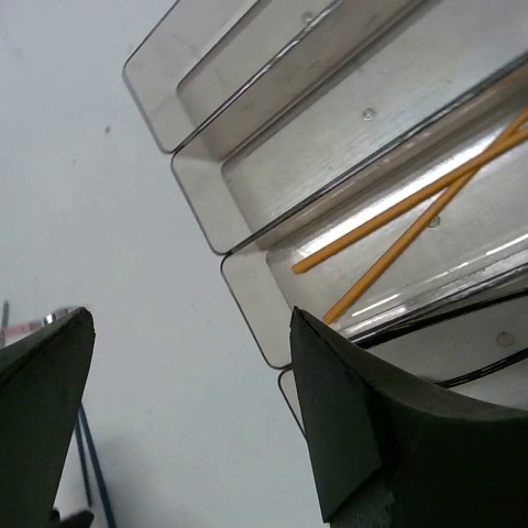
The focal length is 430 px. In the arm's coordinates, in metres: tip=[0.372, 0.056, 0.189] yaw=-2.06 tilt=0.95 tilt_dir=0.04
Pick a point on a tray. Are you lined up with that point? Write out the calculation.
Tray: pixel (449, 48)
Spot straight below the gripper: (349, 273)
Error right in the image ≈ 0.053 m
Error up in the image ≈ 0.133 m
Image right, in the arm's axes = (cos(yaw), sin(yaw)) = (cos(-2.06), sin(-2.06)) = (-0.470, -0.883)
Image up, in the arm's axes = (-sin(yaw), cos(yaw)) = (0.883, -0.470)
Move = error right * image right + error up * image up = 0.053 * (-0.470, -0.883) + 0.133 * (0.883, -0.470) = (0.093, -0.109) m
Goal = tip + move = (0.372, 0.056) + (0.093, -0.109) = (0.465, -0.053) m
Length of the move = sqrt(0.093^2 + (-0.109)^2) = 0.143 m
Lined up (within 0.02 m)? 0.143 >= 0.02, so no
